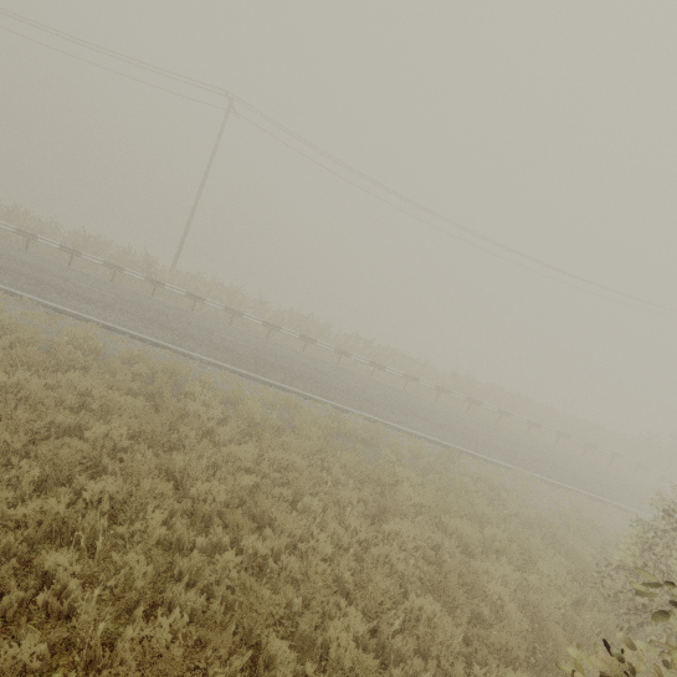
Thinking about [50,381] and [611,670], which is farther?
[50,381]

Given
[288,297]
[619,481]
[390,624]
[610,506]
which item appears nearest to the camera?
[390,624]

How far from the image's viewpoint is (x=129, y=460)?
20.1 feet

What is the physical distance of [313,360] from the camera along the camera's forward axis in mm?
19227

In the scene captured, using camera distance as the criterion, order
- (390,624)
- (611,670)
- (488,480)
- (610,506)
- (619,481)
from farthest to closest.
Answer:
(619,481) > (610,506) > (488,480) > (390,624) > (611,670)

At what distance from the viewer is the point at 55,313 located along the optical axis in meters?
12.0

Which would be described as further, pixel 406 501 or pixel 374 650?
pixel 406 501

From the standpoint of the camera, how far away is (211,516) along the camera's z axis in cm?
591

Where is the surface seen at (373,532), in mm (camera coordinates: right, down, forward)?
(611, 3485, 6941)

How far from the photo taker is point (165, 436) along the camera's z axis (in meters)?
7.65

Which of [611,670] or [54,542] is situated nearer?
[611,670]

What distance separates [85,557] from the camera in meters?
4.40

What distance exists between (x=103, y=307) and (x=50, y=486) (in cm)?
1012

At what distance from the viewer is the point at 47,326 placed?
35.5ft

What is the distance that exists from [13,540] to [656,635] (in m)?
9.51

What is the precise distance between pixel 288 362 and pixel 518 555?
36.1 ft

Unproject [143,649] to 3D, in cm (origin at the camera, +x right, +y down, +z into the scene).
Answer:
(-188, 300, 364)

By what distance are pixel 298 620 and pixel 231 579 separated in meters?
0.99

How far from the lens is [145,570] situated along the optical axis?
14.3 ft

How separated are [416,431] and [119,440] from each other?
1023cm

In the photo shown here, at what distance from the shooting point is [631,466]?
2725cm

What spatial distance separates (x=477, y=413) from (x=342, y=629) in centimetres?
2109
